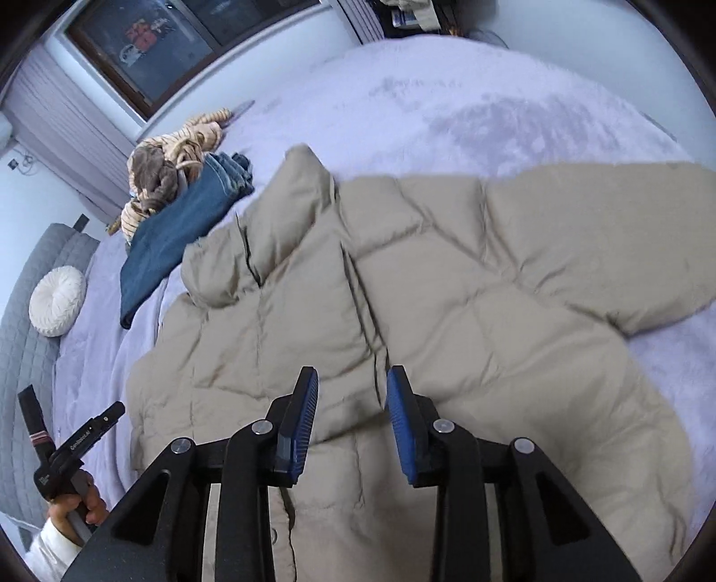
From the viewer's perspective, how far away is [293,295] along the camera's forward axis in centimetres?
23.4

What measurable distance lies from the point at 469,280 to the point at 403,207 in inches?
3.32

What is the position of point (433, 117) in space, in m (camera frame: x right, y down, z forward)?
(0.123, -0.275, 0.323)

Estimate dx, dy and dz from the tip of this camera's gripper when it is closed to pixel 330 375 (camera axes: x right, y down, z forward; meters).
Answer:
(-0.015, 0.015, 0.067)

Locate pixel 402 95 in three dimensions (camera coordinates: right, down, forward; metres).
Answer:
(0.104, -0.412, 0.419)

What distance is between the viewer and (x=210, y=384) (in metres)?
0.227

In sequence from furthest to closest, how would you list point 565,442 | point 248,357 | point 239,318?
point 239,318, point 248,357, point 565,442

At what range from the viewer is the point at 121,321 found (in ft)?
1.522

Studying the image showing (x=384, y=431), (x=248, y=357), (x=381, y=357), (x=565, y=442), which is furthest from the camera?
(x=248, y=357)

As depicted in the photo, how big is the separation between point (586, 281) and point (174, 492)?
22.4 cm

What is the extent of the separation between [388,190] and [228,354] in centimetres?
20.9

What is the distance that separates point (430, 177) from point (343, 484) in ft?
0.846

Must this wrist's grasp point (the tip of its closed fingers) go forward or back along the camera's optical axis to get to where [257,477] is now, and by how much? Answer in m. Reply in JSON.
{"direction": "back", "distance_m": 0.071}

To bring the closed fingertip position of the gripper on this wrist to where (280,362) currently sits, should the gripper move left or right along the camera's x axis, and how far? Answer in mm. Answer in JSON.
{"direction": "left", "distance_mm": 56}

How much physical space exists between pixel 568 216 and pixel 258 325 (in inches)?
10.90

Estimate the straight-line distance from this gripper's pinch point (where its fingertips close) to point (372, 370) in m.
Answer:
0.056

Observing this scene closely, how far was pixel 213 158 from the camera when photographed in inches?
19.61

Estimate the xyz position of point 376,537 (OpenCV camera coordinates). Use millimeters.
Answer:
(15, 131, 114)

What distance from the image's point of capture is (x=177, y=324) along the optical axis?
1.006 ft

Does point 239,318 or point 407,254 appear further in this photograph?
point 239,318

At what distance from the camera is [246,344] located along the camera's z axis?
0.235 metres

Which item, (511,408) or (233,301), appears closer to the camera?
(511,408)

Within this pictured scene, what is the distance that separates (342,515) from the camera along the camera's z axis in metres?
0.132

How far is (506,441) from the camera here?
0.384 feet

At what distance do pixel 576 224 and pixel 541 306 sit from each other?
7.8 cm

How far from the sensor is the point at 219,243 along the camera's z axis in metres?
0.286
